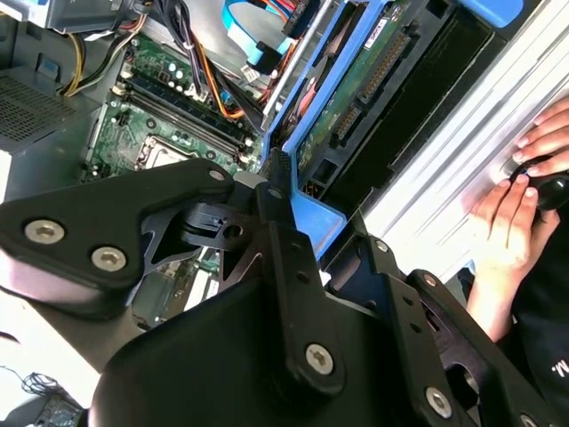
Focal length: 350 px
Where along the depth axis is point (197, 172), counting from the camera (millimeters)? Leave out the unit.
104
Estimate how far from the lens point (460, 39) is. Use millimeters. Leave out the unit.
110
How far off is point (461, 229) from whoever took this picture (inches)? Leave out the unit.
19.0
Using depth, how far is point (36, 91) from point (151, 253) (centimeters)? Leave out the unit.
36.6
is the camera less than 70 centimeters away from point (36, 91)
yep
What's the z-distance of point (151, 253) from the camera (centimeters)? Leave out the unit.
9.2
